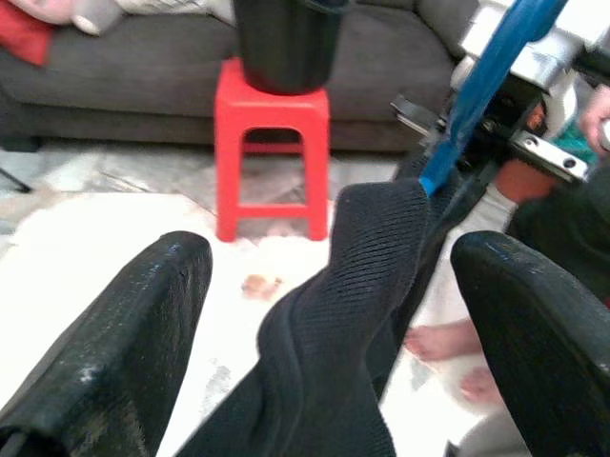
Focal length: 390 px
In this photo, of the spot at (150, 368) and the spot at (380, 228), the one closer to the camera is the spot at (150, 368).
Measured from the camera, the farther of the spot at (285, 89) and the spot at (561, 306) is the spot at (285, 89).
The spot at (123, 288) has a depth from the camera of 2.7 inches.
